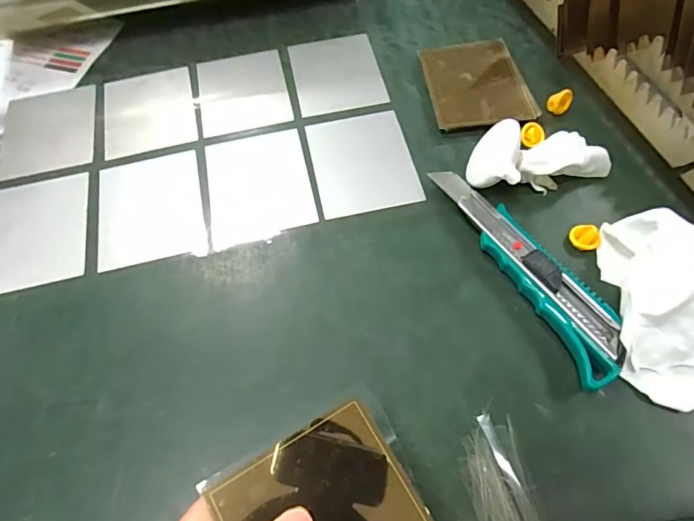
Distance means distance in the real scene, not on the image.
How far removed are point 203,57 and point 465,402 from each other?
390 mm

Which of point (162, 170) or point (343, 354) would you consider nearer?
point (343, 354)

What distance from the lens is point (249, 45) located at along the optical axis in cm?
44.6

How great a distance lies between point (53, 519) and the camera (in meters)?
0.253

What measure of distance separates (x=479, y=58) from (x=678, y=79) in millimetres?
154

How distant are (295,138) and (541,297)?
0.233m

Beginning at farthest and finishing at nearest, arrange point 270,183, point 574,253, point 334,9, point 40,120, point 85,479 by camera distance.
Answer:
point 334,9
point 40,120
point 270,183
point 574,253
point 85,479

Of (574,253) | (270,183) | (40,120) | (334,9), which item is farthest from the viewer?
(334,9)

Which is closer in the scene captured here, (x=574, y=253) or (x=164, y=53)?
(x=574, y=253)

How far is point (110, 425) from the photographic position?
275 millimetres

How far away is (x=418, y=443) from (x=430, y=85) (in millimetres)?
293

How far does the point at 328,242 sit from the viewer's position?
0.330 metres

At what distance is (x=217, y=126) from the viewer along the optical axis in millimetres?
394

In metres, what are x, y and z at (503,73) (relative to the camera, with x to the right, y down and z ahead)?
(0.137, -0.164, 0.394)

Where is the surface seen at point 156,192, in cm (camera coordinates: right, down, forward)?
(-16.8, -6.0, 39.6)

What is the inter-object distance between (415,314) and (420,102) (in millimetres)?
198

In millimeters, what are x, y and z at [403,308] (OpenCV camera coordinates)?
(38, 33, 305)

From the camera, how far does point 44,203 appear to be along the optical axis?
35.9 centimetres

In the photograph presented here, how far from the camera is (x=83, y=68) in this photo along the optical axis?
0.439 metres

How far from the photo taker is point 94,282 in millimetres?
323

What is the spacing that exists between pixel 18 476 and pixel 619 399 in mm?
358

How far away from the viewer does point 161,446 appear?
0.884 ft

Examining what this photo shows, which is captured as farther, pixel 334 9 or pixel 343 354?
pixel 334 9
